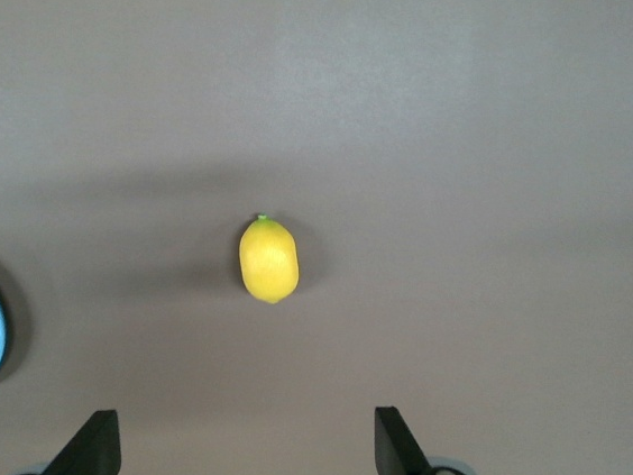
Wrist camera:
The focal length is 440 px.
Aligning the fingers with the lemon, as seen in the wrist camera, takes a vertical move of 1.5 inches up.
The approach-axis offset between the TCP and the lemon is 10.5 inches.
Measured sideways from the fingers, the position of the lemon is 0.2 inches to the right.
